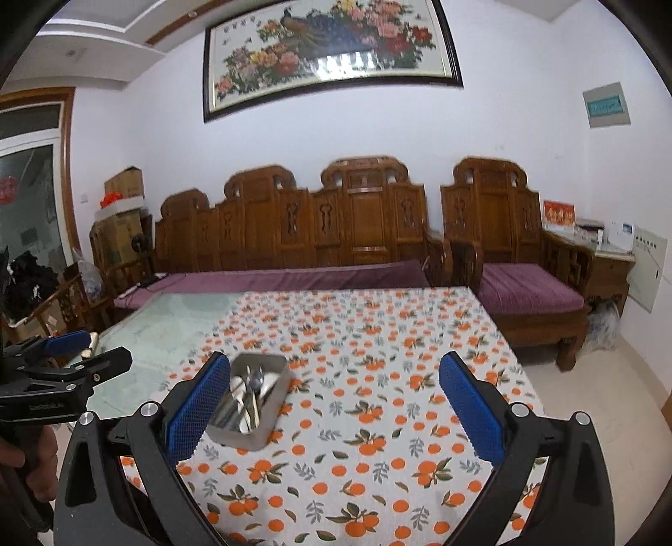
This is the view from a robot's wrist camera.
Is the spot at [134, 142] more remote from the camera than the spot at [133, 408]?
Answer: Yes.
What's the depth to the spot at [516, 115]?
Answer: 1.10 m.
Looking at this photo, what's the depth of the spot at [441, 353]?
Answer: 0.54 m.
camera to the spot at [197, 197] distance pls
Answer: 1.69 m.
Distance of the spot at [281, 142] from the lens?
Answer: 1.48 m.
